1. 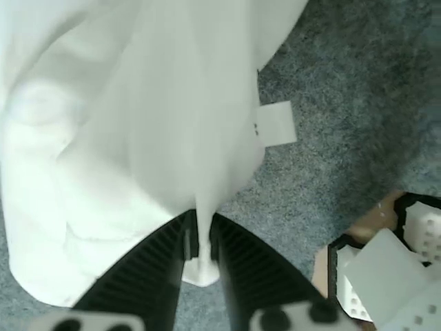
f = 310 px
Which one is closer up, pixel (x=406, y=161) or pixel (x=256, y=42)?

Pixel (x=256, y=42)

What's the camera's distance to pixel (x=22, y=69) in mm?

About 157 millimetres

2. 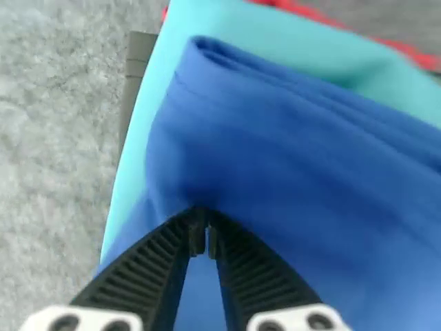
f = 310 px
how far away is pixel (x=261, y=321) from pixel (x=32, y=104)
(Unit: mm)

About 164 millimetres

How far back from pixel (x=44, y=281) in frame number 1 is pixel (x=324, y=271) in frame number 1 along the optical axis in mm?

About 37 millimetres

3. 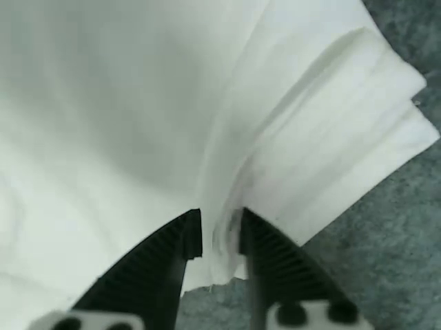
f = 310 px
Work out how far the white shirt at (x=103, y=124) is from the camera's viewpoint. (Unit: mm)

About 132 millimetres

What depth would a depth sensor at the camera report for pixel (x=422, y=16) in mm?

About 116 millimetres

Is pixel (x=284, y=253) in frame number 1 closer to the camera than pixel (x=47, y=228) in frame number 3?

No

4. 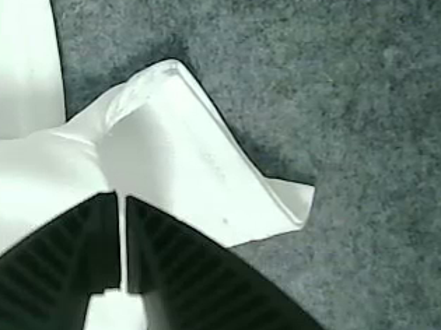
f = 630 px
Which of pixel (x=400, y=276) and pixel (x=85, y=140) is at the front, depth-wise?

Pixel (x=85, y=140)

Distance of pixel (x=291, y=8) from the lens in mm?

About 220 millimetres

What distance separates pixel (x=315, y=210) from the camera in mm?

About 242 millimetres

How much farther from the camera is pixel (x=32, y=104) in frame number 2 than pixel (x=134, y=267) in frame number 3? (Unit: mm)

74 millimetres

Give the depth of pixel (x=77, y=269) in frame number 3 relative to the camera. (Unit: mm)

About 164 millimetres

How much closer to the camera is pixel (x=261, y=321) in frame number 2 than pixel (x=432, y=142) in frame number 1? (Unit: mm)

127 millimetres

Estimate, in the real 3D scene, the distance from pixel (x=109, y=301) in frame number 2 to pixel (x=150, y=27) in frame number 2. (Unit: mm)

About 132 millimetres

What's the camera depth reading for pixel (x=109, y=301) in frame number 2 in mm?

About 80 millimetres

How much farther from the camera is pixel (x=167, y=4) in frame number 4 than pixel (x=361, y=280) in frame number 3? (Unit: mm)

48 millimetres

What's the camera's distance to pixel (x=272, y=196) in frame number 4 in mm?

About 228 millimetres

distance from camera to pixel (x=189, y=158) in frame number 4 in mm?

About 226 millimetres

